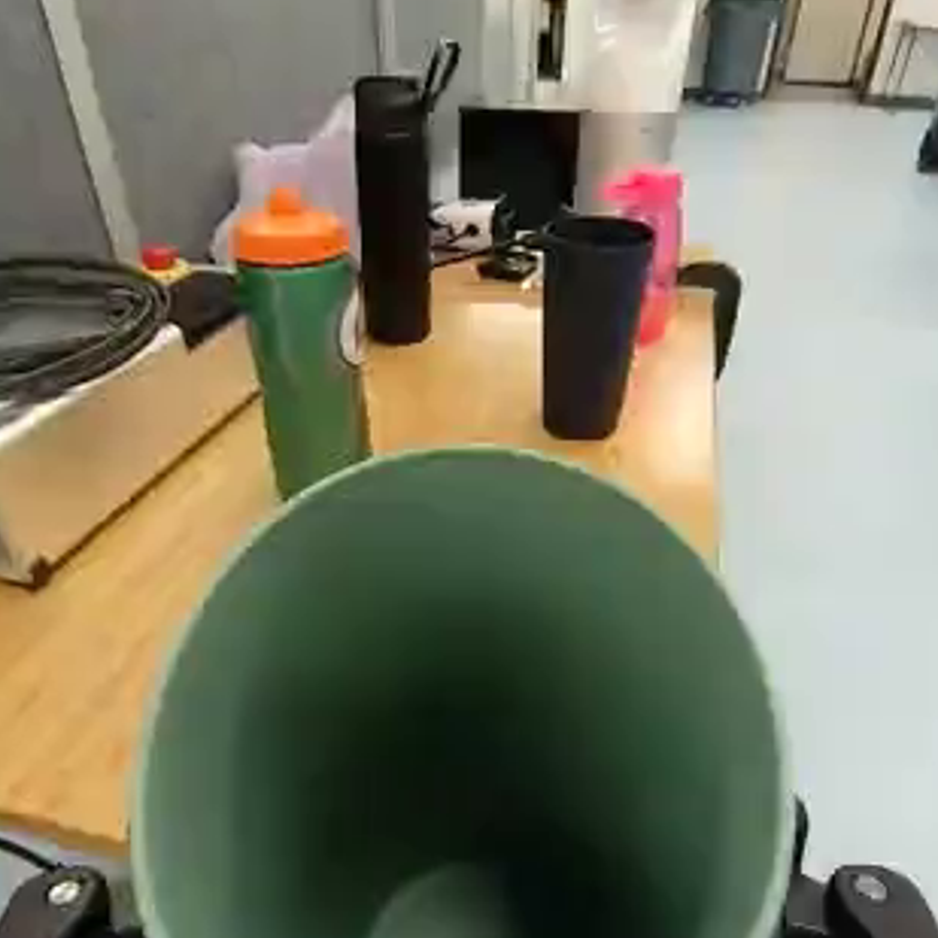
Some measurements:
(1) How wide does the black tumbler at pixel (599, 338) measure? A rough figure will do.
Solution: Just about 8 centimetres.
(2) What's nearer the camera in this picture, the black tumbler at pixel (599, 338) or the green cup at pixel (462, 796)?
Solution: The green cup is the nearer one.
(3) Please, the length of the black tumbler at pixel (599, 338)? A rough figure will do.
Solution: I'd say 18 centimetres.
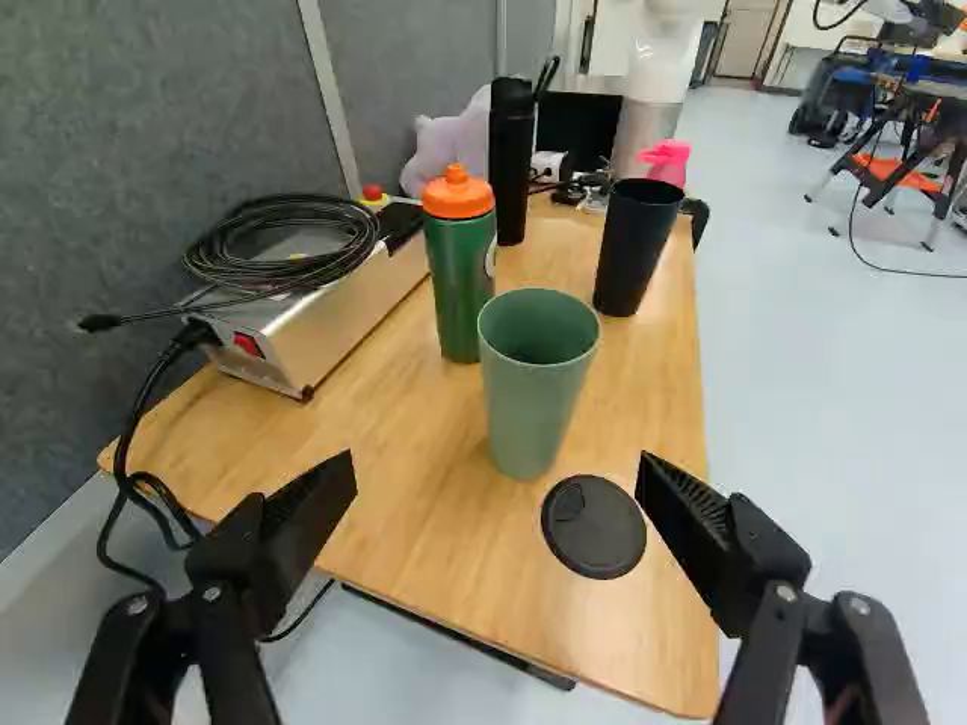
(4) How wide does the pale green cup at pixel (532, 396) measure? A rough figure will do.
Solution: Just about 7 centimetres.
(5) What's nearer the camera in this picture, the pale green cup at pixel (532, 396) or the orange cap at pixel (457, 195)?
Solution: The pale green cup is the nearer one.
